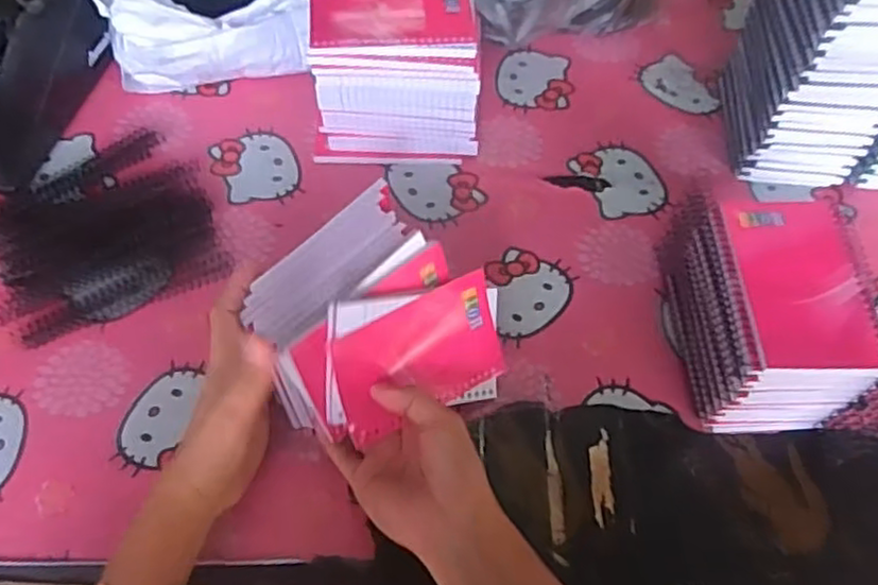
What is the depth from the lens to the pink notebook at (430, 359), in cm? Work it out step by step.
Edges: (325, 384), (500, 341)
True size parallel to the image plane ≈ 12.3 cm
Size in pixels = √((500 - 325)² + (384 - 341)²) = 180 px
Focal length ≈ 730 px
Distance = focal length · true size / size in pixels = 730 · 12.3 / 180 = 49.9 cm
